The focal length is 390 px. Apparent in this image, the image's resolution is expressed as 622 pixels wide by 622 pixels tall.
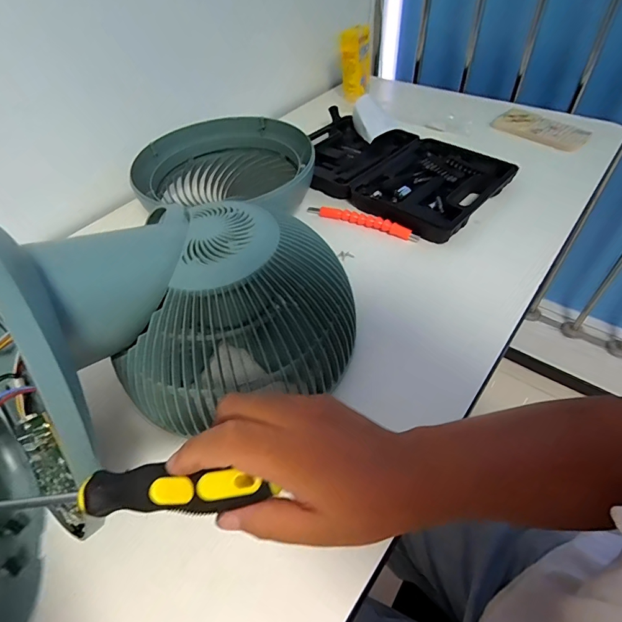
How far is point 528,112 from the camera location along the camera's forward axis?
0.780 meters

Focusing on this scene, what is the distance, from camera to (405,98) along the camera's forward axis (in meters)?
1.041

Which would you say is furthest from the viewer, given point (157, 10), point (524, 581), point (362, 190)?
point (157, 10)

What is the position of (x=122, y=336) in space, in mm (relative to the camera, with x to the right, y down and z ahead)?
(-141, 19, 293)

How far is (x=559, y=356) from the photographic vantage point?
1265 mm

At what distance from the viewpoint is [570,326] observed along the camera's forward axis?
48.93 inches

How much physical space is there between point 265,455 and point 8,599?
264mm

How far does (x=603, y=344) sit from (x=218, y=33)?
176.6 cm

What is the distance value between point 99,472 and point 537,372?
143.8cm

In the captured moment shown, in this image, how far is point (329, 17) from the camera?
118.7 centimetres

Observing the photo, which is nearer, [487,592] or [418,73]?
[487,592]

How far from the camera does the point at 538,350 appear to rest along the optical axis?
1.296 m

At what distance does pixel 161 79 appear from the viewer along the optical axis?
1722 millimetres

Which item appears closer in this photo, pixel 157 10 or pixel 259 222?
pixel 259 222

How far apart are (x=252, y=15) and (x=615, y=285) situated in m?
1.507

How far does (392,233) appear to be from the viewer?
0.554 m

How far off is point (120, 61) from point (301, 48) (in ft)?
2.708

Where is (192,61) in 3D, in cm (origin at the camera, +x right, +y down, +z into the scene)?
(-49.8, -104.5, 164.5)

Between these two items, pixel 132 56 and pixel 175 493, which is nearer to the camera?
pixel 175 493

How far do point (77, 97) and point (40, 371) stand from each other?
183.9 centimetres

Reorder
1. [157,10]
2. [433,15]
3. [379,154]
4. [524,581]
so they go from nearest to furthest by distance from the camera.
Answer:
[524,581]
[379,154]
[433,15]
[157,10]

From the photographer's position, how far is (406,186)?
0.611 meters

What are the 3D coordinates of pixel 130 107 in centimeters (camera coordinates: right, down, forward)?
(-80.3, -90.5, 174.1)
